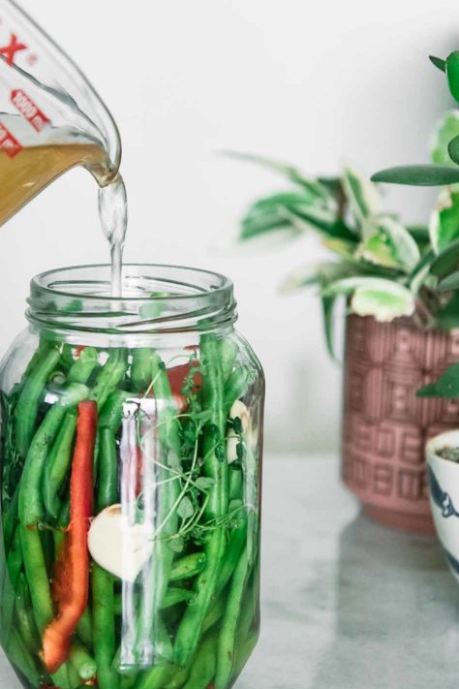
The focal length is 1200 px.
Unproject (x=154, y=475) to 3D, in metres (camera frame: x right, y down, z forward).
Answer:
(-0.04, 0.07, 0.62)

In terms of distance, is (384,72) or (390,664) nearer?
(390,664)

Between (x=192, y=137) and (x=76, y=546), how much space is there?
1019 mm

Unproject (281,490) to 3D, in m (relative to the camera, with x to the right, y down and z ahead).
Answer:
(0.05, 0.13, 1.08)

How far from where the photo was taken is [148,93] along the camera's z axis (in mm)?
1546

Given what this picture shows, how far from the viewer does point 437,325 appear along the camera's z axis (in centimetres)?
91

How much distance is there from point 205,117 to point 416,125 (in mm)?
278

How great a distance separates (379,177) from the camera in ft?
2.43

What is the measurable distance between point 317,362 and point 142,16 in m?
0.53

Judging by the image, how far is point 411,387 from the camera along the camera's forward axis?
0.94 meters

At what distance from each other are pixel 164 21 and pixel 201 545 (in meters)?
1.04

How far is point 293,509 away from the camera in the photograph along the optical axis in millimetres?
1034

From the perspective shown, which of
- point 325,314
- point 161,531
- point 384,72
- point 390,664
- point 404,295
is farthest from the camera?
point 384,72

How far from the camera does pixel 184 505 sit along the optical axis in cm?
62

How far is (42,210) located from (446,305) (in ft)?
2.54

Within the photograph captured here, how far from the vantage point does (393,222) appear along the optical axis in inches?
37.5

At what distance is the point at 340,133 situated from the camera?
1.58 meters

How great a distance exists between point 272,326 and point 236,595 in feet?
3.29

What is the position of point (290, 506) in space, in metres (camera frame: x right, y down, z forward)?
(0.05, 0.14, 1.04)

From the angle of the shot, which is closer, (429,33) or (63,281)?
(63,281)

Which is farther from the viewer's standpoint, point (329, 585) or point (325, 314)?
point (325, 314)

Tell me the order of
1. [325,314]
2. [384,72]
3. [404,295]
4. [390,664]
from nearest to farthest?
[390,664], [404,295], [325,314], [384,72]

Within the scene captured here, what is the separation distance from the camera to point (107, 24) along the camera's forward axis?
1519mm
